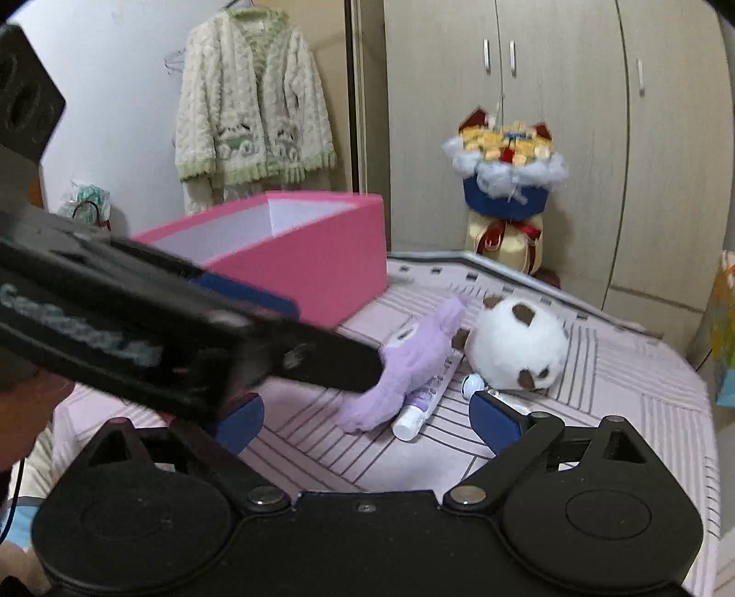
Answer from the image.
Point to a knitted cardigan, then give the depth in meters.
253,120, 0.908 metres
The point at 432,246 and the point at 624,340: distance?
0.787 metres
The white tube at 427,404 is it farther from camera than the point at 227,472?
yep
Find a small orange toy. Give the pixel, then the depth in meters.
This photo doesn't show any small orange toy.
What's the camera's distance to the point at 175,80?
1.121 metres
